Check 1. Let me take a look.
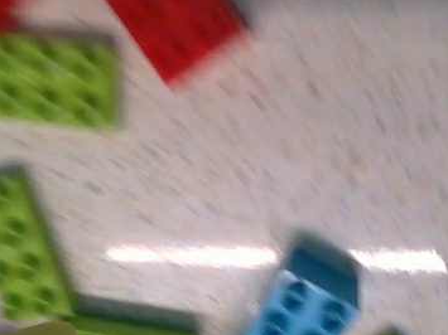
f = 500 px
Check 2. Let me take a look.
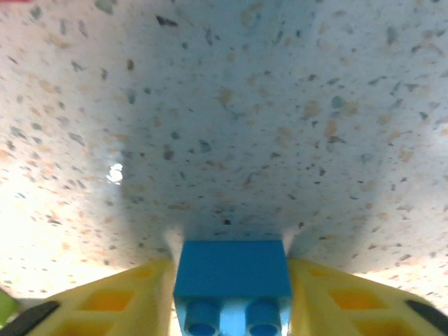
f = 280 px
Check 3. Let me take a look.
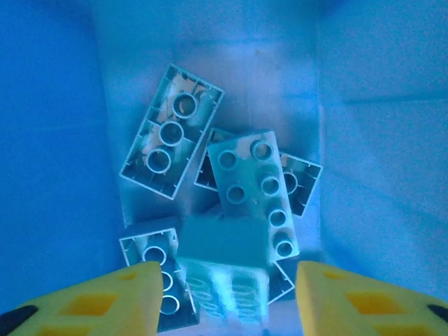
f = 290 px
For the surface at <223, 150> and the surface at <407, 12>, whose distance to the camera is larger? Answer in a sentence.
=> My answer is the surface at <223, 150>.
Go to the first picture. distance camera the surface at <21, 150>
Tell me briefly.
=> Estimated at 21.2 centimetres.
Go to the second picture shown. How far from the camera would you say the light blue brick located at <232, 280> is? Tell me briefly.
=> Somewhere near 7.4 centimetres.
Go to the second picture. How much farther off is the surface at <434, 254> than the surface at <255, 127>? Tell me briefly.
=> Close to 2.0 centimetres.
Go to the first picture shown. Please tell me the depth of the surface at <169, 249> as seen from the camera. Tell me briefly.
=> About 20.9 centimetres from the camera.
